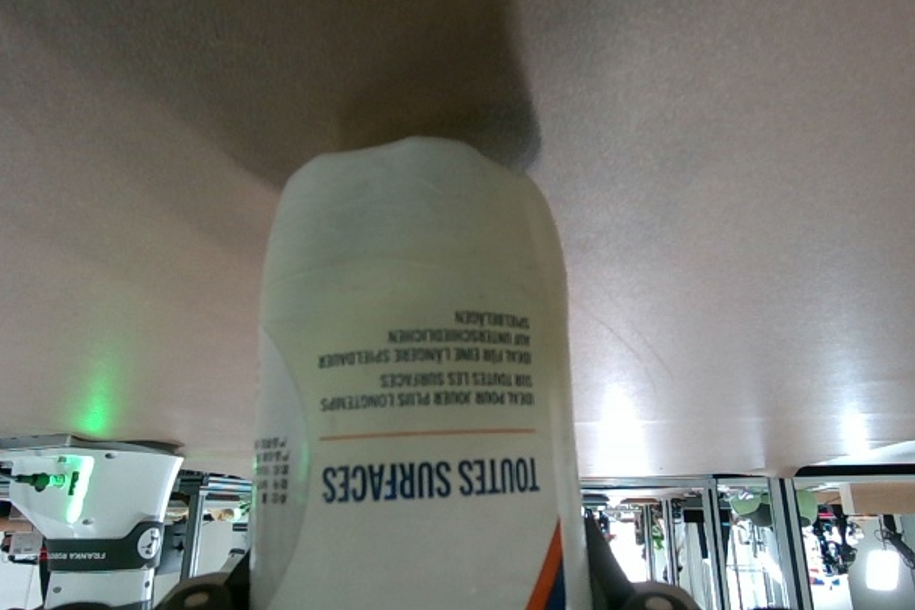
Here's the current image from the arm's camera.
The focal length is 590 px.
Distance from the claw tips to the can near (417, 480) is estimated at 0.069 m.
